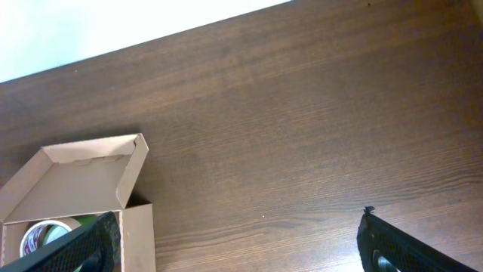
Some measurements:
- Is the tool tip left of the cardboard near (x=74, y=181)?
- no
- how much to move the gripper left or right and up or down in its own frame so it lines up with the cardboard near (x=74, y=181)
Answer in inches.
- 11.3 in to the left; 7.0 in down
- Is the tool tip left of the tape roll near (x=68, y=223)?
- no
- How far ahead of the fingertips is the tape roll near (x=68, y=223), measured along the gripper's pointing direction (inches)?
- 8.6 in
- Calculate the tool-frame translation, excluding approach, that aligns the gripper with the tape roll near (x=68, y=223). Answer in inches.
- 10.8 in to the left; 8.5 in down
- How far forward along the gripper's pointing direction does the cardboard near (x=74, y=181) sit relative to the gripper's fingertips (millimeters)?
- 275 mm
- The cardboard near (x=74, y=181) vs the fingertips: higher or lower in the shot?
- higher
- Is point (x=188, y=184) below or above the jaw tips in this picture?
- above
